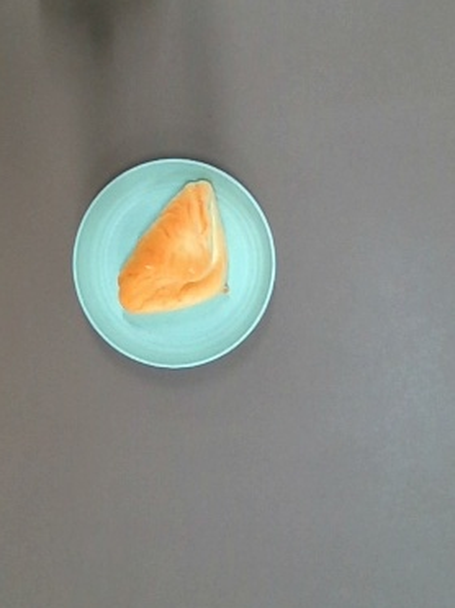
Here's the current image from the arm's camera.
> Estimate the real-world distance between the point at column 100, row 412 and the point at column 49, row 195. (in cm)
Around 22.9 cm.
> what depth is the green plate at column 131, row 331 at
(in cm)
About 61.9 cm from the camera.
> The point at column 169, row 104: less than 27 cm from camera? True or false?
false
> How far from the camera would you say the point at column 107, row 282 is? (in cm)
Around 62.0 cm.
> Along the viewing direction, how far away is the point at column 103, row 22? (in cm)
It's 61.9 cm away.
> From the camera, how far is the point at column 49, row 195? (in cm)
That's 63.8 cm.
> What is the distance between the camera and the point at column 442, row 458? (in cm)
The point at column 442, row 458 sits about 59.4 cm away.
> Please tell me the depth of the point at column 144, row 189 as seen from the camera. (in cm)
60.9 cm, roughly.
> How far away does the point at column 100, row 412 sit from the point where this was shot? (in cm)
The depth is 64.2 cm.
